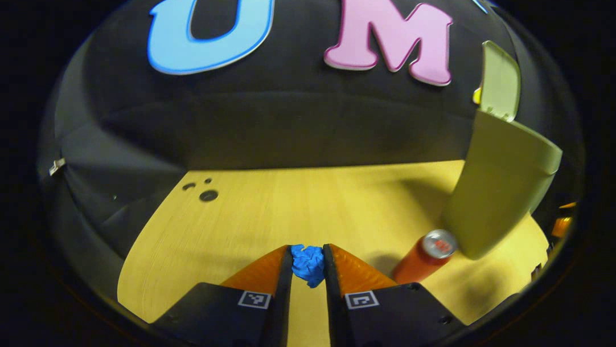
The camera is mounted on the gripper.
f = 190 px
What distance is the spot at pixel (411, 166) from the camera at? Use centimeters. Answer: 58.2
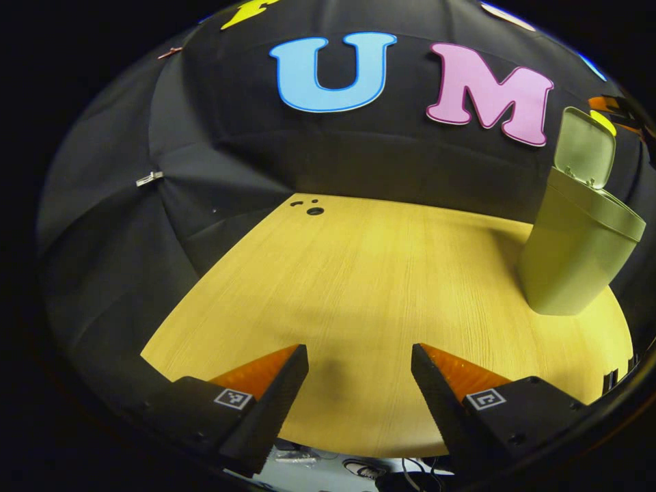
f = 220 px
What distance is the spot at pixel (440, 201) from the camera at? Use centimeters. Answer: 59.8
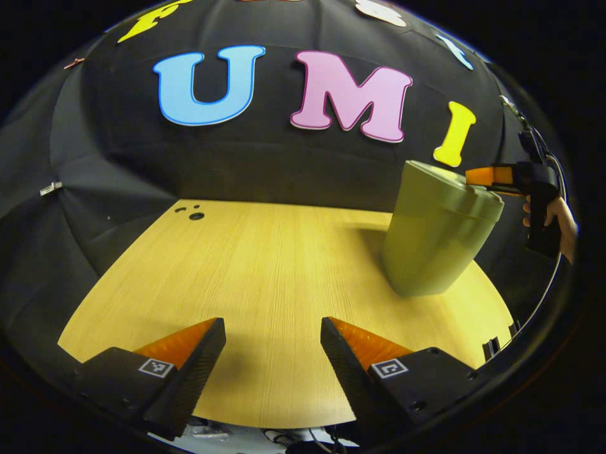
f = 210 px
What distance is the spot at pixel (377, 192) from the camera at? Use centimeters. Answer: 68.0
